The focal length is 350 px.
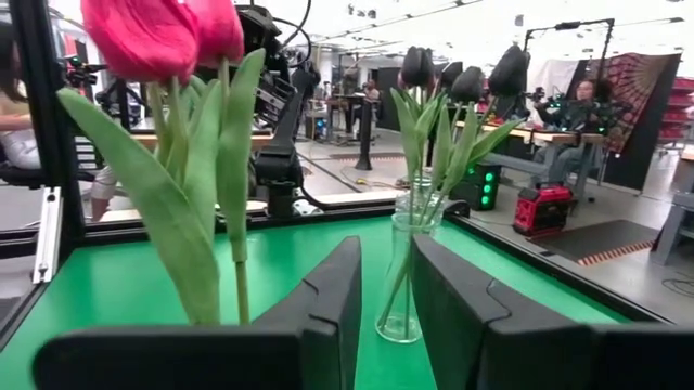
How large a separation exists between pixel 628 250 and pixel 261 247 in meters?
3.41

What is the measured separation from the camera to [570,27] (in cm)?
354.2

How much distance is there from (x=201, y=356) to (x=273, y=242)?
2.104 ft

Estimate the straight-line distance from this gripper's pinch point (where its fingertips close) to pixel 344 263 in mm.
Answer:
28

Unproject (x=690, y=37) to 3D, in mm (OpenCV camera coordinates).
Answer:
(3880, -1740, 3923)

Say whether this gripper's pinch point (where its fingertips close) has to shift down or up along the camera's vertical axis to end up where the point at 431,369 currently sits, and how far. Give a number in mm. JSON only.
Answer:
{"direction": "down", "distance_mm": 170}

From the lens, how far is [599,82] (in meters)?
3.57

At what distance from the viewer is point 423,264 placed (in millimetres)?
89

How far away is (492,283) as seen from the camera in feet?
0.24

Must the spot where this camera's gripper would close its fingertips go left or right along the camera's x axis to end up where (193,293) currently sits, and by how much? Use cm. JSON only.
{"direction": "left", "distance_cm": 7.0}

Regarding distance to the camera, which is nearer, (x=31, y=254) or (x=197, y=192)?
(x=197, y=192)

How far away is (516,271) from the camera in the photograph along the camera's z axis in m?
0.59

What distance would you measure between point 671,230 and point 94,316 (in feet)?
12.25

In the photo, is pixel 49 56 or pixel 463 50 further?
pixel 463 50

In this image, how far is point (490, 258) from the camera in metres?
0.64

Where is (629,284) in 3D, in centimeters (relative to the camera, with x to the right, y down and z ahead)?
(194.1, 63.2, 236.9)

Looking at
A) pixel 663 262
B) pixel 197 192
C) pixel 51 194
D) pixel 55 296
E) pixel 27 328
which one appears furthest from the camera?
pixel 663 262

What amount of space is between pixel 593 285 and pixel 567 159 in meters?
3.30

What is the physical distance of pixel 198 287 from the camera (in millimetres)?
136

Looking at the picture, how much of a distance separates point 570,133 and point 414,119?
3.42 metres

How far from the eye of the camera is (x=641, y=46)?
399.8cm

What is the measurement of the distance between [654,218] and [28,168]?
5407 mm

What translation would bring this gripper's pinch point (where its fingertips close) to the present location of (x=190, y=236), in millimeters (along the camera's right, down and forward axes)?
(-69, -2, 21)

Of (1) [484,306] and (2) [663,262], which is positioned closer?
(1) [484,306]

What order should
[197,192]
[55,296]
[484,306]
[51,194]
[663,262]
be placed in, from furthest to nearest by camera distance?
[663,262] → [51,194] → [55,296] → [197,192] → [484,306]

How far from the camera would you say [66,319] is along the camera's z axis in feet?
1.38

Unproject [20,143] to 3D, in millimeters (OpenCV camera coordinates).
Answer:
(-1896, -282, 2021)
